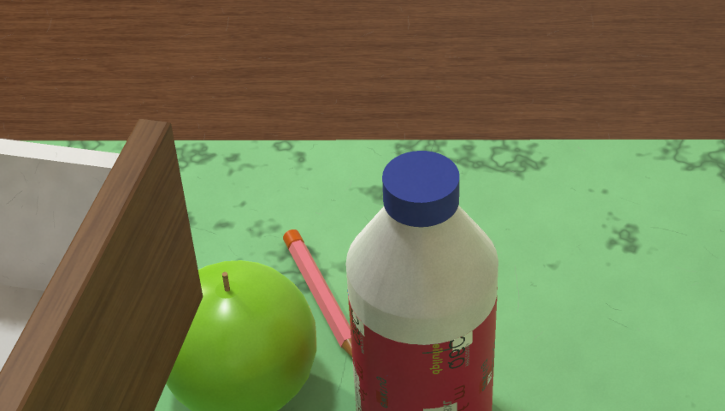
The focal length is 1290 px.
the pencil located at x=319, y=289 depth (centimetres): 66.1
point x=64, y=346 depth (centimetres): 38.9
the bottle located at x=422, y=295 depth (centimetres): 50.9
